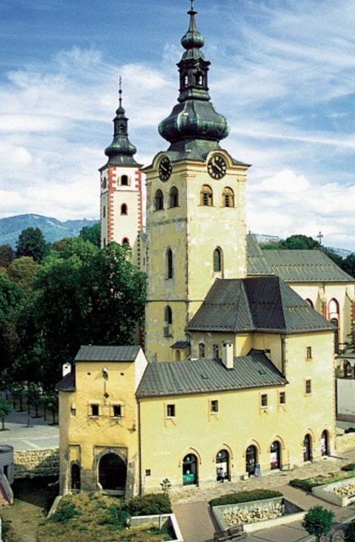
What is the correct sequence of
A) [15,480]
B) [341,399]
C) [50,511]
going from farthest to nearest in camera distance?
1. [341,399]
2. [15,480]
3. [50,511]

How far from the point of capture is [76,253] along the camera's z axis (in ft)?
233

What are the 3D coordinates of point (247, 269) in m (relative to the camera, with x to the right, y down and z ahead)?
(5.91, -0.10, 63.20)

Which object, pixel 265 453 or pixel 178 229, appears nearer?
pixel 265 453

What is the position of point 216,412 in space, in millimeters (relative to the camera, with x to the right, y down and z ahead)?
(2165, 7782, 41252)

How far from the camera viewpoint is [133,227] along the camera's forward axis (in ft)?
261

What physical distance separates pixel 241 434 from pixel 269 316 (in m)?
7.90

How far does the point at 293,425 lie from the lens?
44925 millimetres

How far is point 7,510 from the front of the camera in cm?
3971

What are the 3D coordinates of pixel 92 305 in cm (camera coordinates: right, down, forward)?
(-691, 282, 6053)

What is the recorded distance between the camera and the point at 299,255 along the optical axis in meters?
69.8

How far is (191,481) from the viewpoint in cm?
4045

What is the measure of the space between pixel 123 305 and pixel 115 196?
21.6 meters

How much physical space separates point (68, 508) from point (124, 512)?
3074 mm

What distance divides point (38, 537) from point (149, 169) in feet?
91.5

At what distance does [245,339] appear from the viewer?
4703cm

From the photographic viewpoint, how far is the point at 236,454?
138ft

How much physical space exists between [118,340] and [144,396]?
2210cm

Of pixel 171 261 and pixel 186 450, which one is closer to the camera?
pixel 186 450

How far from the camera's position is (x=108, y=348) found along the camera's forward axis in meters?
40.6

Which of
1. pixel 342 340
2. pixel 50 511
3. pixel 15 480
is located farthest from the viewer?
pixel 342 340

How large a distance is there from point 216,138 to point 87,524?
94.2 feet

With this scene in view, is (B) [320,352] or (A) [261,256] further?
(A) [261,256]
